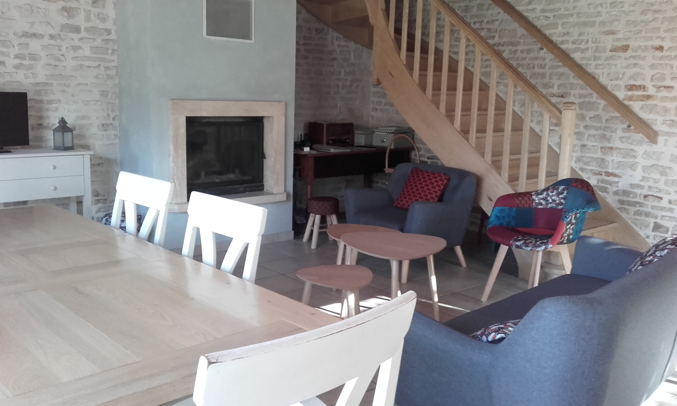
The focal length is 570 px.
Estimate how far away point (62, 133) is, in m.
3.98
